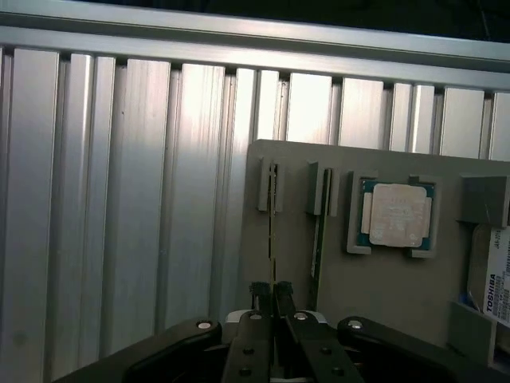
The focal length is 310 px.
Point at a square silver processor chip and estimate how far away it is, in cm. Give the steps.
Position in the image: (399, 213)
Edges: (364, 213), (429, 218)
Size in the image = √((429 − 364)² + (218 − 213)²) = 65 px
True size ≈ 4.7 cm
Distance = focal length × true size ÷ size in the image = 310 × 4.7 ÷ 65 = 22.4 cm
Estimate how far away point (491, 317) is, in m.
0.20
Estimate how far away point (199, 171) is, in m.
0.23
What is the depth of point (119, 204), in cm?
22.9
